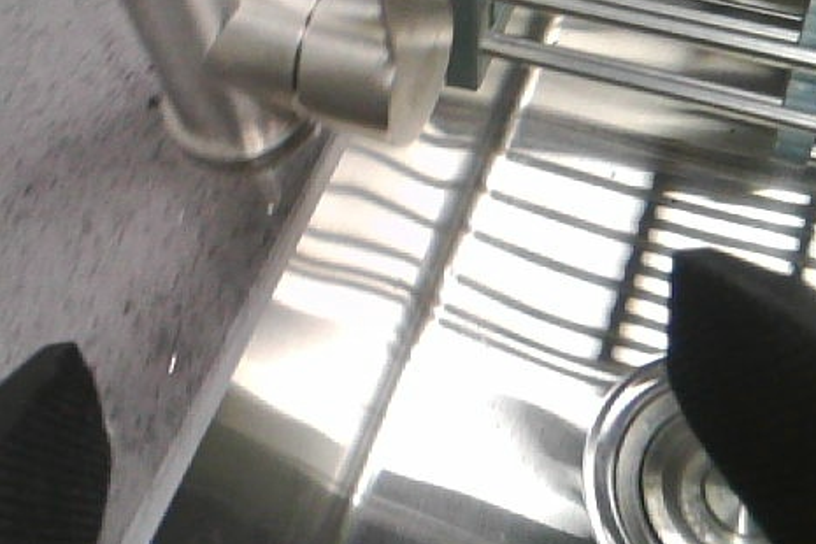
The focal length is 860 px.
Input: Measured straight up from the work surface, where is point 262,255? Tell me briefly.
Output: Point 262,255 is 0.0 centimetres above the work surface.
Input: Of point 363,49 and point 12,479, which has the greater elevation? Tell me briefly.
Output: The one that's higher is point 12,479.
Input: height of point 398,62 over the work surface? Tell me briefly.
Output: Measured up from the work surface, point 398,62 is at 7.6 centimetres.
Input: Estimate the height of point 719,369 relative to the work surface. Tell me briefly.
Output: Measured up from the work surface, point 719,369 is at 13.9 centimetres.
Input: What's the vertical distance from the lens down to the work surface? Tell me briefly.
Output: The lens's height over the work surface is 23.8 centimetres.
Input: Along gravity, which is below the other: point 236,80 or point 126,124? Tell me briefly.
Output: Of point 236,80 and point 126,124, point 126,124 is lower.
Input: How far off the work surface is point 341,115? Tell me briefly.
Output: Relative to the work surface, the height of point 341,115 is 5.8 centimetres.
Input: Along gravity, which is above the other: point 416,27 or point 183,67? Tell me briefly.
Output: Of point 416,27 and point 183,67, point 416,27 is higher.
